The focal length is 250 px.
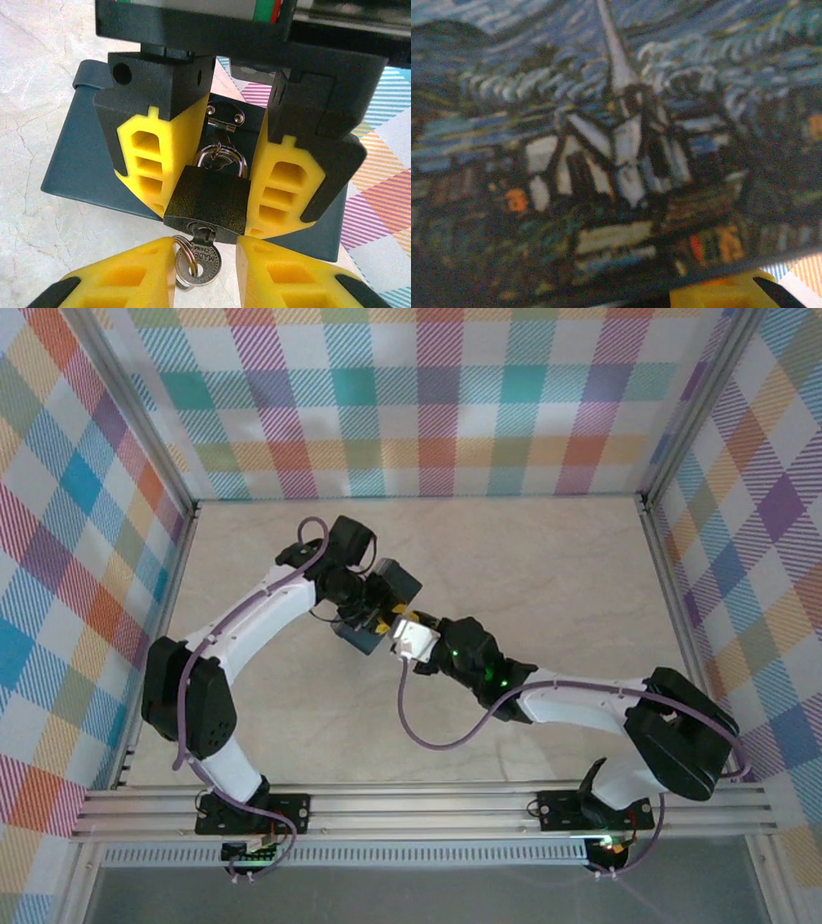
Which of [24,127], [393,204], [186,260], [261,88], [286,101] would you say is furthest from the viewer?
[261,88]

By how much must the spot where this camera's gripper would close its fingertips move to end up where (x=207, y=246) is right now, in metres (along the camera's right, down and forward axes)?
(0.000, 0.000, 0.003)

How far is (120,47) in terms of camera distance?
43.7 centimetres

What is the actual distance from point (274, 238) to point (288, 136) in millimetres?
82

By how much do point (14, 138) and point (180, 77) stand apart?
0.813 feet

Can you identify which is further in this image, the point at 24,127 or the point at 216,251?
the point at 24,127

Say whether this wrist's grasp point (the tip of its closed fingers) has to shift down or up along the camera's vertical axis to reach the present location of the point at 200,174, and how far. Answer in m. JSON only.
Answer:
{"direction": "up", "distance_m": 0.027}

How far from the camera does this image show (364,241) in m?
0.483

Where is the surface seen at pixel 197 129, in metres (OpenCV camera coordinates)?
(-0.002, -0.011, 0.110)

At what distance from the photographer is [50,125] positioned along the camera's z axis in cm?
27.5

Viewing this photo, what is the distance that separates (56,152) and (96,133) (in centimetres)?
2.2

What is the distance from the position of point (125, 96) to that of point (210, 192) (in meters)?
0.049

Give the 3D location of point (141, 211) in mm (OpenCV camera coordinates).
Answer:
(-31, 29, 129)

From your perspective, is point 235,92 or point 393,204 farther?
point 235,92

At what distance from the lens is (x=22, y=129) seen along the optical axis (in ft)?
0.832

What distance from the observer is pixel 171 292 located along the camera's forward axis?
0.080m

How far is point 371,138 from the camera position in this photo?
464mm

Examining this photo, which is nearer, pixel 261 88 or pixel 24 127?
pixel 24 127

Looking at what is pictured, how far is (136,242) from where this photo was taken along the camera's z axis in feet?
0.839

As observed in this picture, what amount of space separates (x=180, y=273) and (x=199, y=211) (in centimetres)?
2.4

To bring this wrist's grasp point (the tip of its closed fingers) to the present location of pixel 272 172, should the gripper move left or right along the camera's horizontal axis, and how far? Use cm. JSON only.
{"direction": "right", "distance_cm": 2.1}

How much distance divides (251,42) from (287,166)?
0.138 feet

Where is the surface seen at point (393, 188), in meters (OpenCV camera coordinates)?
(0.342, 0.061, 0.446)

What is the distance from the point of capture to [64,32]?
376mm

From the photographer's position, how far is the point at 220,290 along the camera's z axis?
0.916ft

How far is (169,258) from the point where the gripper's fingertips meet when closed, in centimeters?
1.9

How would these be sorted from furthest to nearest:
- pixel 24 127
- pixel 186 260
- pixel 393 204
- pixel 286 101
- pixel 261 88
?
1. pixel 261 88
2. pixel 393 204
3. pixel 24 127
4. pixel 186 260
5. pixel 286 101
